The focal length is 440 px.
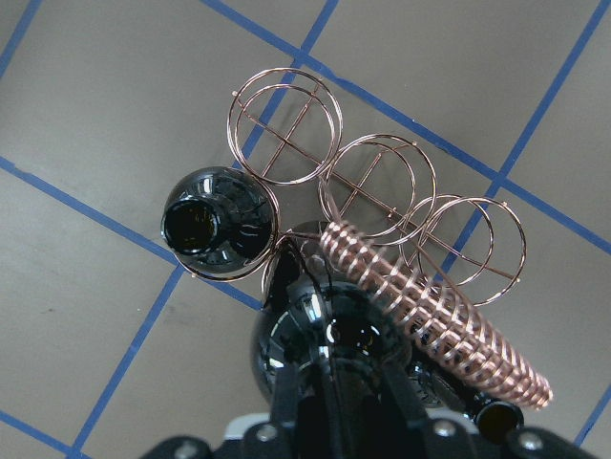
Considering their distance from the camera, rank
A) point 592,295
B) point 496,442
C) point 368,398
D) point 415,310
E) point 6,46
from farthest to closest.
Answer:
point 592,295, point 6,46, point 496,442, point 415,310, point 368,398

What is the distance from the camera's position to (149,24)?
423 millimetres

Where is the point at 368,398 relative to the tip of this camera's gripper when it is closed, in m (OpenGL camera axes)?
(0.007, 0.007, 0.023)

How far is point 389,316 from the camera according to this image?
0.608 ft

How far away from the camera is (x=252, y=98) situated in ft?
1.416

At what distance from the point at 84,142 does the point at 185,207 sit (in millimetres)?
303

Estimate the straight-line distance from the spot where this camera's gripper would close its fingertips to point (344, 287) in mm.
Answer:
46

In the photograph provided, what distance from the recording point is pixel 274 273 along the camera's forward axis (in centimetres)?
25.7

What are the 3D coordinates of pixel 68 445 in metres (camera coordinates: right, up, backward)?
(-0.260, -0.233, -0.469)

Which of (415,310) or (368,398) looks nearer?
(368,398)

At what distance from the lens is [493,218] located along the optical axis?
45.4 cm

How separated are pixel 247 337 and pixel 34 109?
1.012 feet

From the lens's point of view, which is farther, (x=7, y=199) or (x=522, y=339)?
(x=522, y=339)

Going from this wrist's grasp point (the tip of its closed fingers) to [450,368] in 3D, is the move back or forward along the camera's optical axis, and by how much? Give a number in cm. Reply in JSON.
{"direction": "forward", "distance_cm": 3.1}

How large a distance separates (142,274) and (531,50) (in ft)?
1.477

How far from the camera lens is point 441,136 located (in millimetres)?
443

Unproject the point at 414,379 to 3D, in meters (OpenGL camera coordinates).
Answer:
(0.063, -0.092, -0.267)

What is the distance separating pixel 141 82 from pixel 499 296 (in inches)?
16.61

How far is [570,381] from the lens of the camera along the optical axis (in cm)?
47.6

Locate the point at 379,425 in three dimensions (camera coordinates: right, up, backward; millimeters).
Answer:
(20, -57, -127)

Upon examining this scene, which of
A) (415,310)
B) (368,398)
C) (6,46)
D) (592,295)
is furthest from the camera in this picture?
(592,295)

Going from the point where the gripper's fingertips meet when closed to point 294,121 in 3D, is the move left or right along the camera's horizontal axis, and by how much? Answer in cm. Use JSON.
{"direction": "left", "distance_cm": 2.7}

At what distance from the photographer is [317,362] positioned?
156mm

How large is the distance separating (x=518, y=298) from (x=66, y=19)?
0.531 meters

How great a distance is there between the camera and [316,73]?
0.433 m

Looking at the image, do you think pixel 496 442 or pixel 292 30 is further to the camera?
pixel 292 30

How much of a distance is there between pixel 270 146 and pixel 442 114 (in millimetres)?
175
